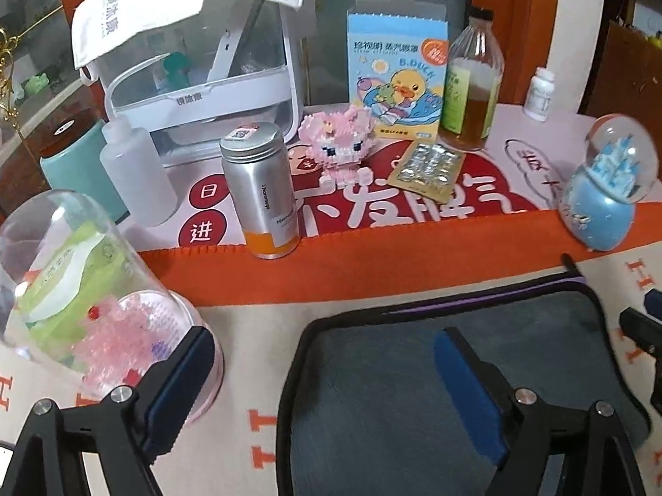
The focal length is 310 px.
For someone looking through this camera's viewfinder, is the white appliance at <201, 72> on their right or left? Format: JSON
Answer: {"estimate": "left"}
Which is nearer to bumping into the bottom border of the picture: the silver can at <265, 193> or the white appliance at <201, 72>? Format: JSON
Answer: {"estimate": "the silver can"}
Which of the image's two halves, right or left, should you print if you want the white appliance at <201, 72> in the print? Format: JSON
Answer: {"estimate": "left"}
